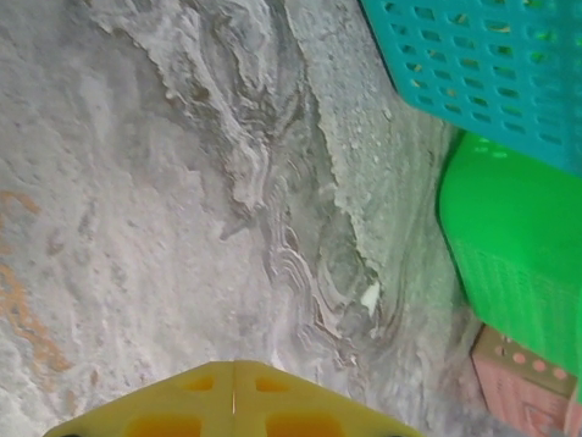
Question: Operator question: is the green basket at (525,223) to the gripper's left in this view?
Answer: no

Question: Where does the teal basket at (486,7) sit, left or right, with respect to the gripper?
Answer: right

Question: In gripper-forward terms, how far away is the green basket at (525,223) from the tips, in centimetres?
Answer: 15.4

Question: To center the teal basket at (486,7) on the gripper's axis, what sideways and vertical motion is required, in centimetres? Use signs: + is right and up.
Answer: (7.7, 6.4)

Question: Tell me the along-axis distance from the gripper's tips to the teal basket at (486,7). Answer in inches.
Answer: 3.5

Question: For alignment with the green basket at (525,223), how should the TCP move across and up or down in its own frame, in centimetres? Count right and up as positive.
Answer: (15.4, -4.4)

